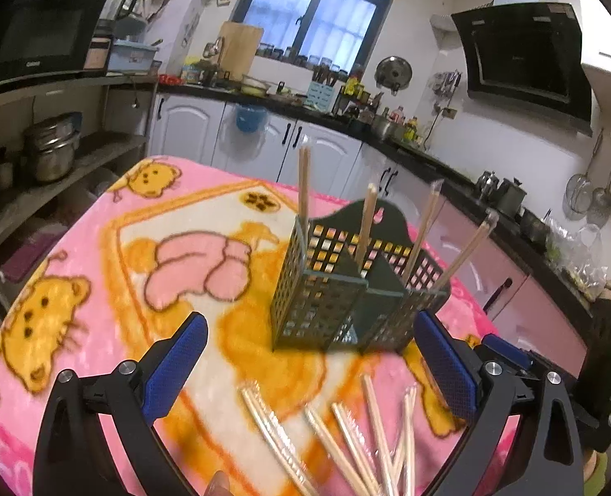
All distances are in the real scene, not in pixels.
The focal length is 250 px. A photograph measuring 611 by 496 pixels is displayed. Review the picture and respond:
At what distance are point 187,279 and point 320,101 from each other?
1782 mm

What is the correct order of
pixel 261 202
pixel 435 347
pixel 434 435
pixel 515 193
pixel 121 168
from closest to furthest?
pixel 435 347
pixel 434 435
pixel 261 202
pixel 515 193
pixel 121 168

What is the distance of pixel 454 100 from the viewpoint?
4.393 feet

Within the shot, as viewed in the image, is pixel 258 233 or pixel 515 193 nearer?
pixel 258 233

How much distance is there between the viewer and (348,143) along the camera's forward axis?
1380 mm

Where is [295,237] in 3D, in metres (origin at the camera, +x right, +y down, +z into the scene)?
(-0.009, -0.010, 0.237)

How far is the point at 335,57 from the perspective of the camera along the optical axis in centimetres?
159.0

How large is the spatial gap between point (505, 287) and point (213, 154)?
1457 mm

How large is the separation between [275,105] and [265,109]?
0.060m

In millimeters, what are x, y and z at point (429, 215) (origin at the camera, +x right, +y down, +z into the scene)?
(149, -39, 279)

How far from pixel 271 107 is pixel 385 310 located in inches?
50.97

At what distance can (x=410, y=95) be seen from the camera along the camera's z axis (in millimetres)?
1675

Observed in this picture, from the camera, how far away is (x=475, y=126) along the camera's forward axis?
116.2 centimetres

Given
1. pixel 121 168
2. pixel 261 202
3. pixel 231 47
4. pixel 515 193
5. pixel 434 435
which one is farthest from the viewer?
pixel 231 47

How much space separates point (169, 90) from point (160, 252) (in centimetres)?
125.9

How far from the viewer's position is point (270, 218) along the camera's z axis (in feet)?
1.587

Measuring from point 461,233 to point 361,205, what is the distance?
1.811 ft

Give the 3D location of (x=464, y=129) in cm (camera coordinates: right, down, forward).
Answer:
(100.7, -75.5, 125.7)

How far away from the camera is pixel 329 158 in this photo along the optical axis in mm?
1417

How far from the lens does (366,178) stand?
1289 millimetres

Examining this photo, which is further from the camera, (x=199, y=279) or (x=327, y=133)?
(x=327, y=133)

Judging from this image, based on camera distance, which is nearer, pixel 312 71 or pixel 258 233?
pixel 258 233

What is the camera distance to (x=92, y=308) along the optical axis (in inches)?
7.67
